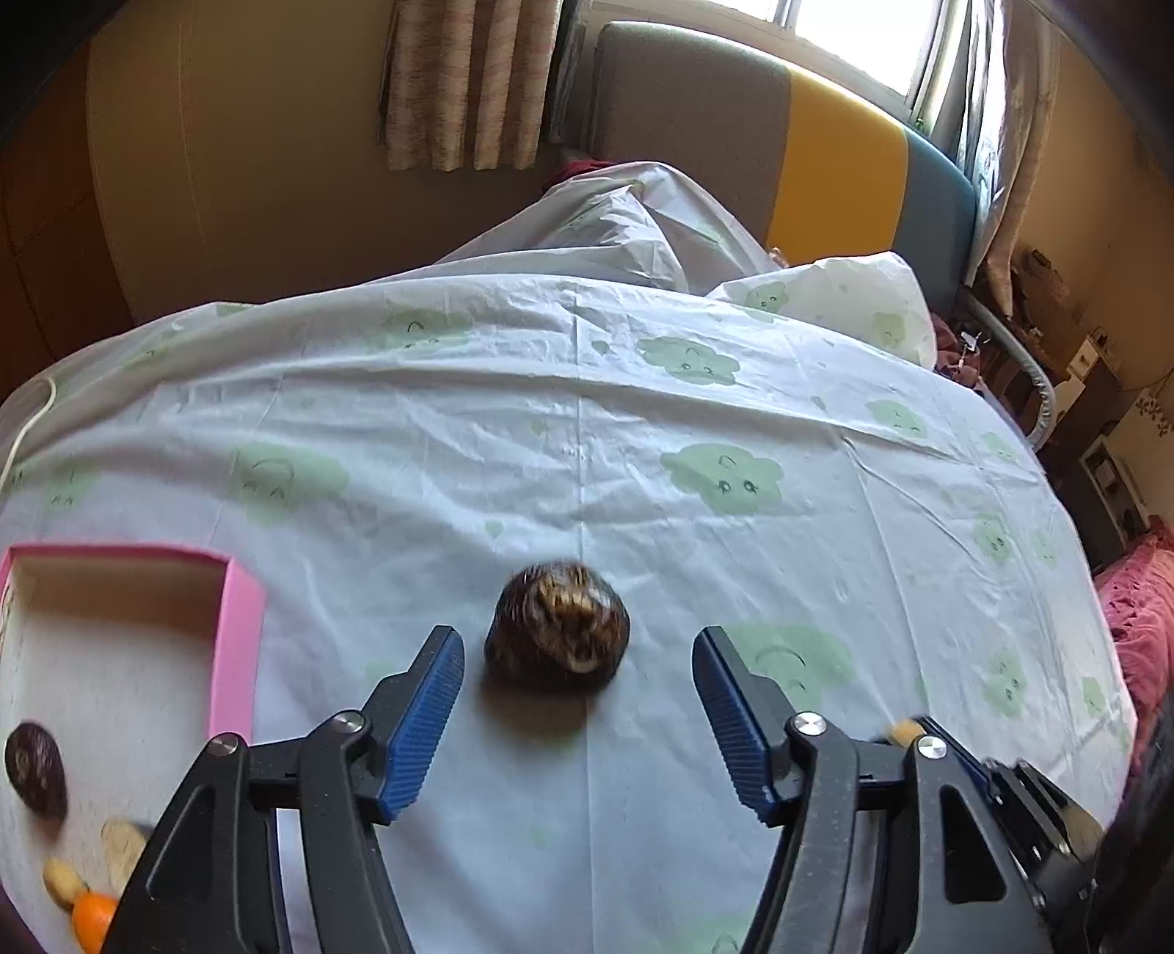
1. Planning a pinch grasp: is the dark brown wrinkled round fruit seen at [560, 627] narrower than the 6 centimeters finger gap? Return a boolean.
True
2. At what distance from the camera does the dark brown wrinkled round fruit seen at [560, 627] appear? I need it in cm. Number only.
13.7
